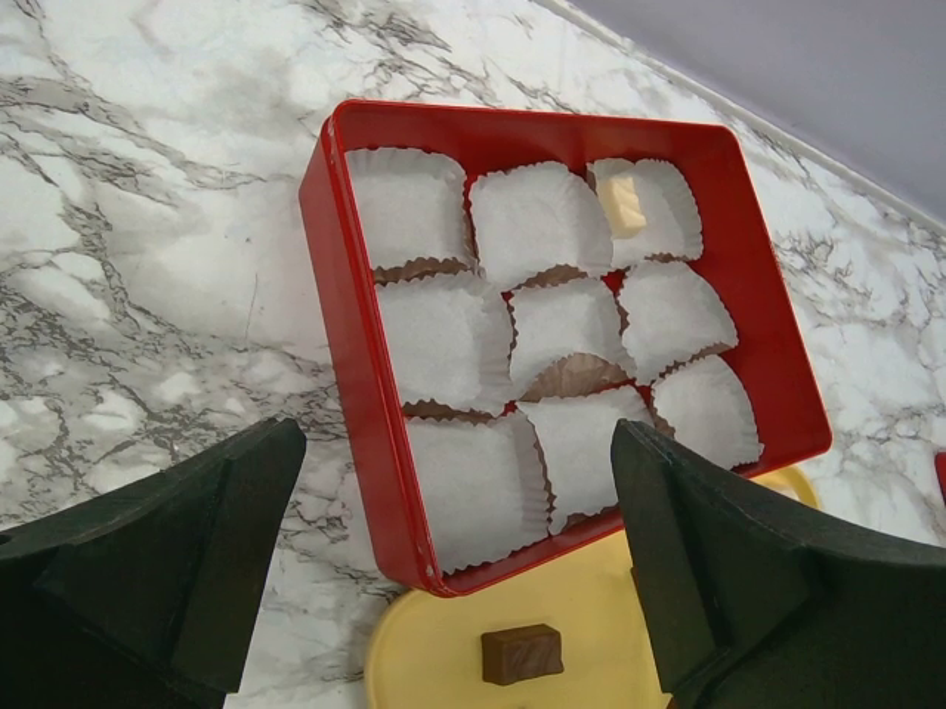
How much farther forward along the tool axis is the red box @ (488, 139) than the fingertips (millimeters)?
Around 190 millimeters forward.

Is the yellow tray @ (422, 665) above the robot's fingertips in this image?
No.

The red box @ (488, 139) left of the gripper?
No

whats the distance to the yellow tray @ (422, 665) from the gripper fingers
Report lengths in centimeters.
The yellow tray @ (422, 665) is 15.4 centimeters away.

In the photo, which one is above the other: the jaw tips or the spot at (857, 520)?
The jaw tips appear above the spot at (857, 520) in the photo.

